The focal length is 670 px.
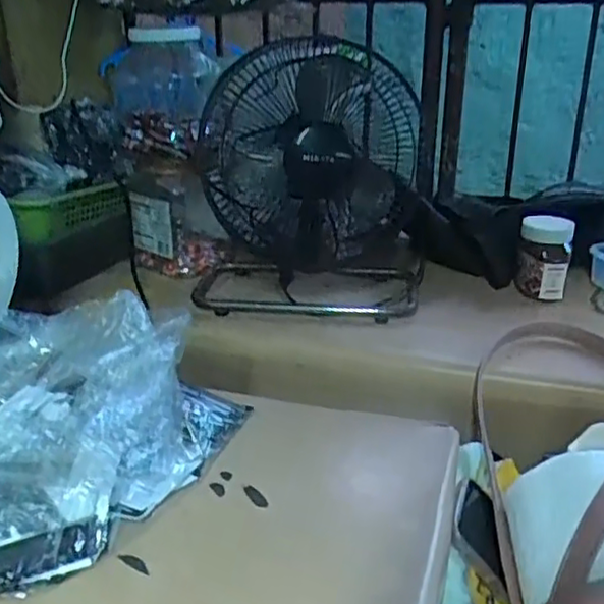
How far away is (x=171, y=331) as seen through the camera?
1.735ft

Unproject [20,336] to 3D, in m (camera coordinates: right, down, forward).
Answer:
(-0.249, 0.031, 0.594)

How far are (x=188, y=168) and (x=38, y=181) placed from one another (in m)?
0.22

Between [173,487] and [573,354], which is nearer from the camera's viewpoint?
[173,487]

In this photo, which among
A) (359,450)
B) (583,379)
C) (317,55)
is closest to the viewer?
(359,450)

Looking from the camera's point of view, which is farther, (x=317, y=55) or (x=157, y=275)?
(x=157, y=275)

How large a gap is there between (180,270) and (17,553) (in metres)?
0.59

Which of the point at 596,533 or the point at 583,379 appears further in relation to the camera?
the point at 583,379

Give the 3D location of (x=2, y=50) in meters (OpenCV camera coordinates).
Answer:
(-0.484, -0.407, 1.085)

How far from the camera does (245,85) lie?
826mm

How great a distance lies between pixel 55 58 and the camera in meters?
1.02

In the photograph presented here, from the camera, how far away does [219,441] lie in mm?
549

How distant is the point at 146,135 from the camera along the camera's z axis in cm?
90.5

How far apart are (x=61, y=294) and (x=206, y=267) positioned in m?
0.21

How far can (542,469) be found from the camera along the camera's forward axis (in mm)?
539

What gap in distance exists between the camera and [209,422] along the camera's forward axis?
0.55m

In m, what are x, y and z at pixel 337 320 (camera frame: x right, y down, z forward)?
(0.044, 0.023, 0.833)

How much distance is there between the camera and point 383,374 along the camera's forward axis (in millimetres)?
761

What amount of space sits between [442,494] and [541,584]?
0.308 feet

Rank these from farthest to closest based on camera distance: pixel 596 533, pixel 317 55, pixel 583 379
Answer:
pixel 317 55, pixel 583 379, pixel 596 533

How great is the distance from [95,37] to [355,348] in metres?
0.78

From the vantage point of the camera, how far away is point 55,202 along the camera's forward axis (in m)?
0.87

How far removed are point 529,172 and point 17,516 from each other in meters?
2.33
